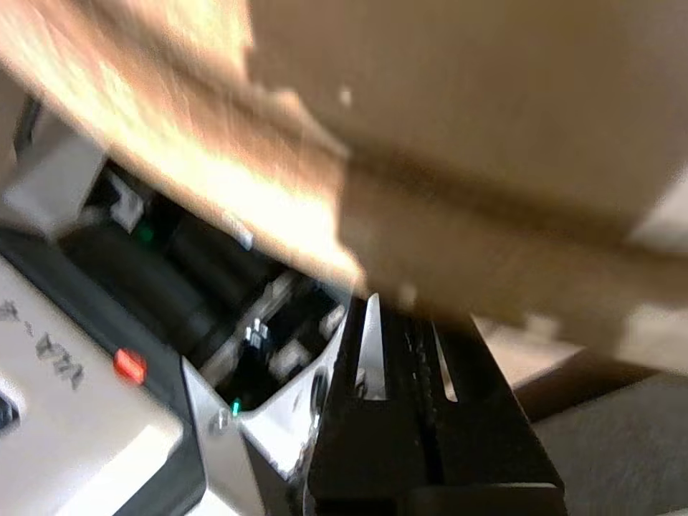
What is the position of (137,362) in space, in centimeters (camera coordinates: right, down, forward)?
(-13.4, 6.8, 30.0)

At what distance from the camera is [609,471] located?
0.467 metres

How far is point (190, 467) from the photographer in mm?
276

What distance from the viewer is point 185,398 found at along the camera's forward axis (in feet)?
1.015

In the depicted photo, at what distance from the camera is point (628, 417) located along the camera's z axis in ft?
1.660

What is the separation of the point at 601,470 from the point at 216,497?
1.340ft

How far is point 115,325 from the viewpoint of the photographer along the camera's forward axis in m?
0.320

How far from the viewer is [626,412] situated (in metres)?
0.514

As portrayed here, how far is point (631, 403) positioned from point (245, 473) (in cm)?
45.0

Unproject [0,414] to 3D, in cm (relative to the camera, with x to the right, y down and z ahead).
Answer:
(-17.5, 8.0, 23.3)

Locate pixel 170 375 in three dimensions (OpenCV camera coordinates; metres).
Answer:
(-0.119, 0.081, 0.316)

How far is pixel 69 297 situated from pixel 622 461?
0.530m

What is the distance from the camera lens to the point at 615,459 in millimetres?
473

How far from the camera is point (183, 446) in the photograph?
282mm

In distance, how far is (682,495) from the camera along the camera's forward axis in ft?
1.316
